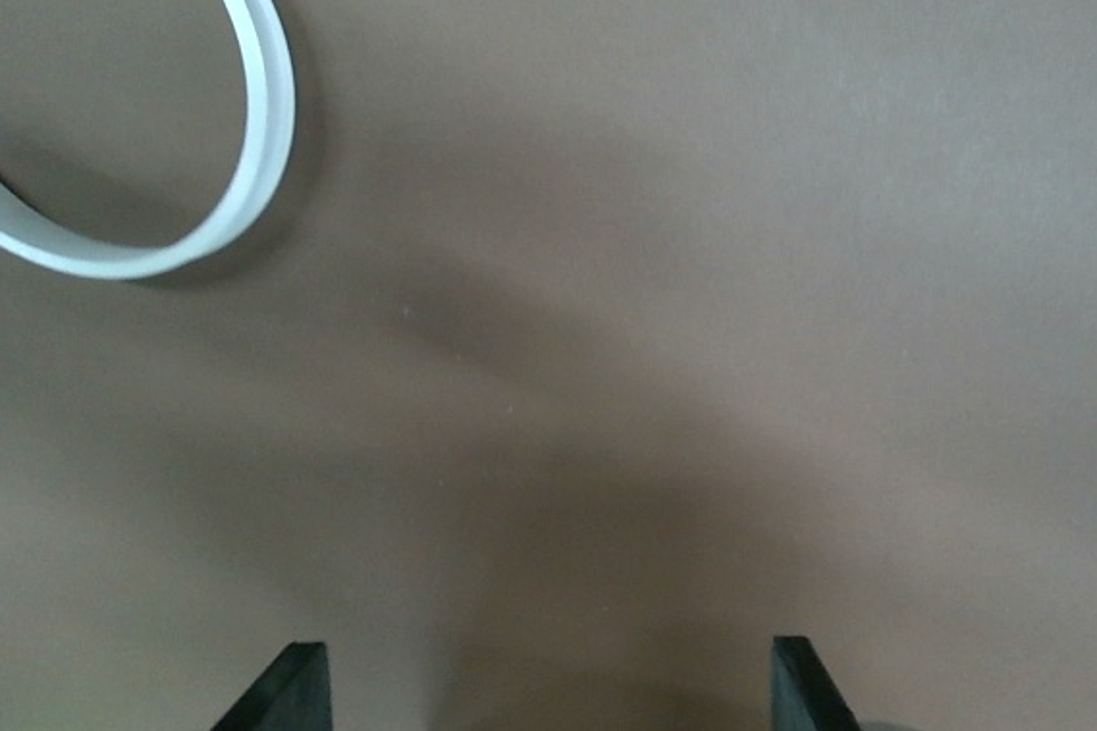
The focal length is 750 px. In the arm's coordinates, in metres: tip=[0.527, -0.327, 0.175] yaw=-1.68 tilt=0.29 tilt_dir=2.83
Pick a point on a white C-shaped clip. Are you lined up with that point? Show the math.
White C-shaped clip: at (10, 224)
Spot straight below the gripper: (601, 366)
Offset right in the picture ≈ -0.244 m
Offset up in the picture ≈ 0.068 m
Picture right, in the arm's axes = (cos(yaw), sin(yaw)) = (cos(-1.68), sin(-1.68)) = (-0.109, -0.994)
Picture up, in the arm's axes = (-sin(yaw), cos(yaw)) = (0.994, -0.109)
Move = offset right * picture right + offset up * picture up = -0.244 * (-0.109, -0.994) + 0.068 * (0.994, -0.109) = (0.094, 0.235) m
Goal = tip + move = (0.527, -0.327) + (0.094, 0.235) = (0.621, -0.092) m
Distance to move = sqrt(0.094^2 + 0.235^2) = 0.253 m
Lined up (within 0.02 m)? 0.253 >= 0.02, so no
